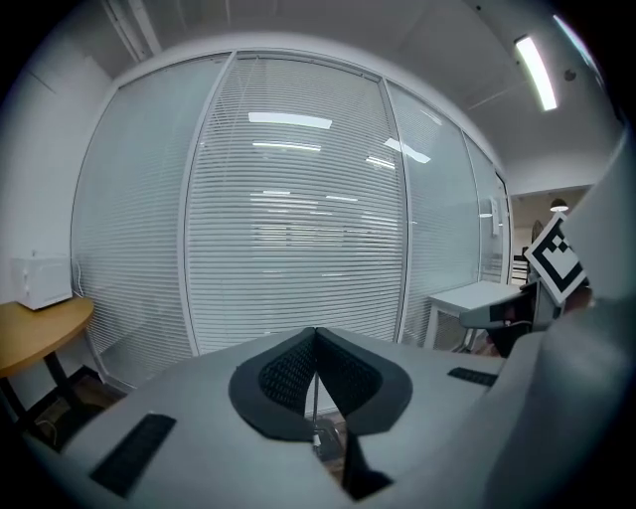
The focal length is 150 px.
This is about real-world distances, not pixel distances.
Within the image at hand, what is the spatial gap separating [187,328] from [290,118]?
96.4 centimetres

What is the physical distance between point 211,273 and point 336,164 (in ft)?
2.12

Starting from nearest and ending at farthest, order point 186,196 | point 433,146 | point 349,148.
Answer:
point 186,196 → point 349,148 → point 433,146

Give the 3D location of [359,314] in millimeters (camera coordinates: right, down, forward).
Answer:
(181, 262, 609)

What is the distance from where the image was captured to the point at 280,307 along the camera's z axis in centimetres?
52.9

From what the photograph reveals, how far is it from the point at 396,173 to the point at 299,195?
0.50m

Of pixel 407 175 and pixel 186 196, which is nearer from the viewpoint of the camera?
pixel 186 196

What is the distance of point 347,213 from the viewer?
583mm

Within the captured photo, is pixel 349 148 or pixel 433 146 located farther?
pixel 433 146

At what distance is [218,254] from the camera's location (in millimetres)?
476

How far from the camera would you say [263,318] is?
51.5 centimetres

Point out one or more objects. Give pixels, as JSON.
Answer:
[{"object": "dustpan", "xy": [318, 435]}]

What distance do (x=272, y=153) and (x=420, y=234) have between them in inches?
31.15

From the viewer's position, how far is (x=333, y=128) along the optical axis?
55.6 centimetres

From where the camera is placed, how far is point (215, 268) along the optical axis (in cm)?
47.3

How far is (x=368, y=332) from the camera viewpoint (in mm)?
628

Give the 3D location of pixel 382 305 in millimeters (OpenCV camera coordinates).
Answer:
(299, 238, 641)

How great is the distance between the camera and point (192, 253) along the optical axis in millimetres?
451
